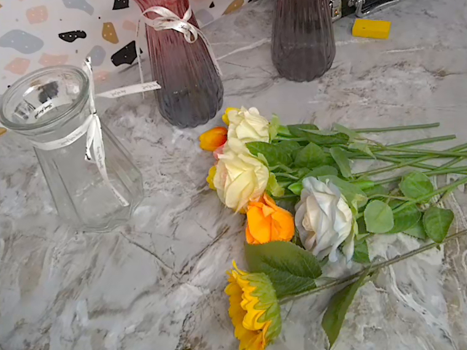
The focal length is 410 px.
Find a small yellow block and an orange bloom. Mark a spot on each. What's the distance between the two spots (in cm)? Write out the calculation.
Small yellow block: at (367, 29), depth: about 69.0 cm
Orange bloom: at (269, 220), depth: about 44.9 cm
Offset across the image: about 31.3 cm
Depth offset = 69.0 - 44.9 = 24.1 cm
Total distance = sqrt(offset across the image^2 + depth offset^2) = sqrt(31.3^2 + 24.1^2) = 39.5 cm
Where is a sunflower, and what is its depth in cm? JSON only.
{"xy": [256, 320], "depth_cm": 36.2}
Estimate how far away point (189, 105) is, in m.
0.571
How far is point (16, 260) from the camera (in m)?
0.508
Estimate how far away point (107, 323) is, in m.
0.446
